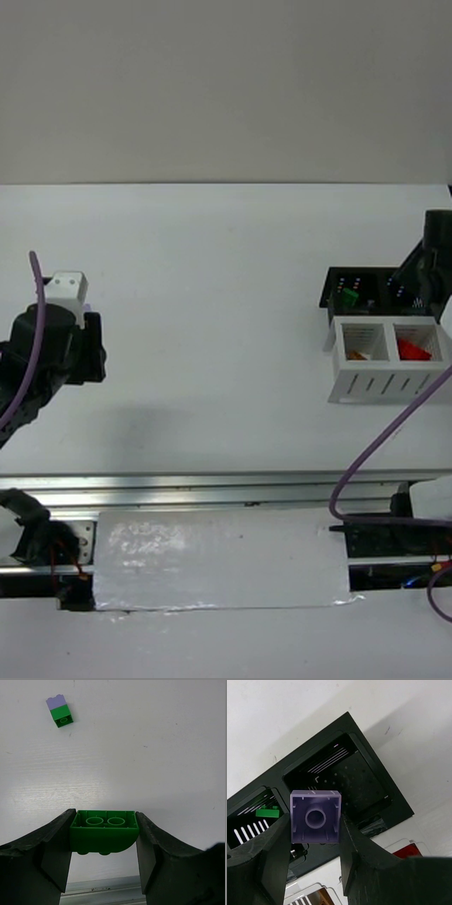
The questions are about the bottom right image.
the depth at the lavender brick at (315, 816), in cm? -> 14.2 cm
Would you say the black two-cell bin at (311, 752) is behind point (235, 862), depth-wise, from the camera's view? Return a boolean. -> true
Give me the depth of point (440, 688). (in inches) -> 11.6 in
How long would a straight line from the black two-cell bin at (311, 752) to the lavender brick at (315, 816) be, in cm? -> 7.7 cm
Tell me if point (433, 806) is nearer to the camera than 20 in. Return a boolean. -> true
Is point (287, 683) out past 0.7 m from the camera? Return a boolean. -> false
